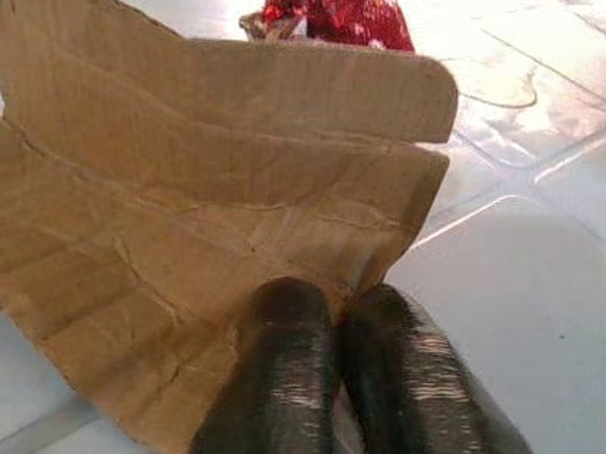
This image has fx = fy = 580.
Comparing how far the point at (572, 95) and the point at (414, 115) are from the camera, the farther is the point at (572, 95).
Along the camera's viewing axis, the point at (425, 430) is 6.2 cm out.
The camera sees the point at (129, 185) at a depth of 13.6 cm.
Seen from the camera, the point at (19, 6) lies at a depth of 13.1 cm.
From the lens, the point at (33, 316) is about 10.5 cm away.
The distance from the camera to the point at (153, 164) comes out to 13.4 cm.
The point at (129, 185) and the point at (414, 115) sit about 6.7 cm from each other.
